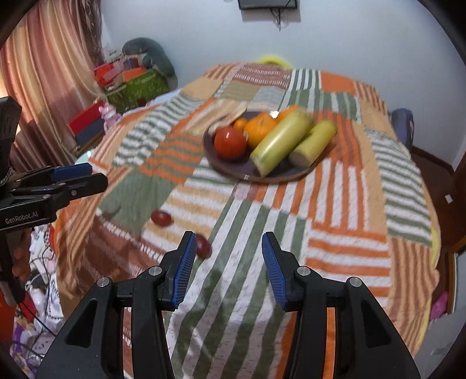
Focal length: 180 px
<question>Pulled directly away from the camera, would the red tomato at column 229, row 141 lead the way ahead of the plush toy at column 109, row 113?
1: no
2: yes</question>
<answer>1: no</answer>
<question>In a depth image where larger numbers mean farther from the camera, which would have the smaller value, the plush toy or the red tomato at column 229, row 141?
1: the red tomato
2: the plush toy</question>
<answer>1: the red tomato</answer>
<question>To put the small orange at column 240, row 123 on the opposite side of the plush toy in the camera's view, should it be moved left or right?
1: right
2: left</question>
<answer>2: left</answer>
<question>If the small orange at column 240, row 123 were pushed straight toward the plush toy, which way would it move from the camera's view, left or right?
1: left
2: right</question>
<answer>1: left</answer>
